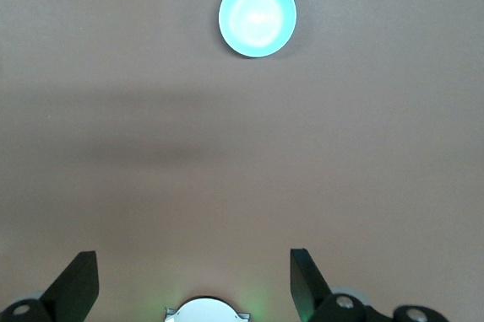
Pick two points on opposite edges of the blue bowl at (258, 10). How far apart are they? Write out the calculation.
True size ≈ 12.4 cm
Opposite edges: (219, 16), (296, 16)
Size in the image = 296 - 219 = 77 px
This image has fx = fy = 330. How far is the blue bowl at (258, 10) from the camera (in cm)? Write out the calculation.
Depth = focal length × true size / size in the image = 330 × 12.4 / 77 = 53.1 cm
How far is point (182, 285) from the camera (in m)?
0.709
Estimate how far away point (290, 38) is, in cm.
55.4
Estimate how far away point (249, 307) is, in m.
0.714
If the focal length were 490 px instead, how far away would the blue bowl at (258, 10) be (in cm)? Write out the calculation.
Depth = focal length × true size / size in the image = 490 × 12.4 / 77 = 78.9 cm
